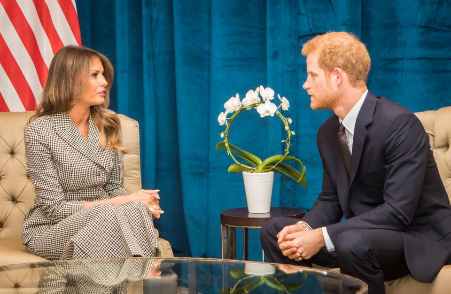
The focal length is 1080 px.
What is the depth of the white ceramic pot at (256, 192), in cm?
474.2
